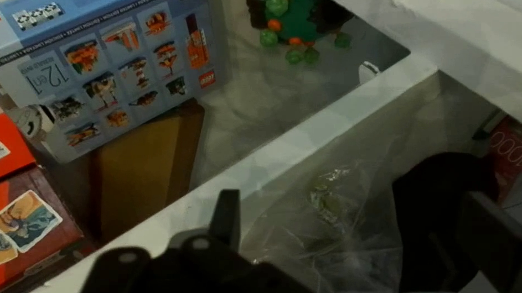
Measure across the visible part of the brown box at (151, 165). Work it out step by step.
Physical size ≈ 16.1 cm
Opposite edges: (90, 203), (199, 137)
Apparent size = √((199 - 90)² + (203 - 137)²) = 127 px
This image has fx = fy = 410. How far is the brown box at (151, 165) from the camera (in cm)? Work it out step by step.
Depth = focal length × physical size / apparent size = 410 × 16.1 / 127 = 52.0 cm
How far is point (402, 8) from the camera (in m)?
0.246
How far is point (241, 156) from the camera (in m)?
0.683
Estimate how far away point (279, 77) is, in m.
0.603
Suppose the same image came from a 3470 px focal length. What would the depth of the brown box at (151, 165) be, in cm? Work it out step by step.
Depth = focal length × physical size / apparent size = 3470 × 16.1 / 127 = 439.9 cm
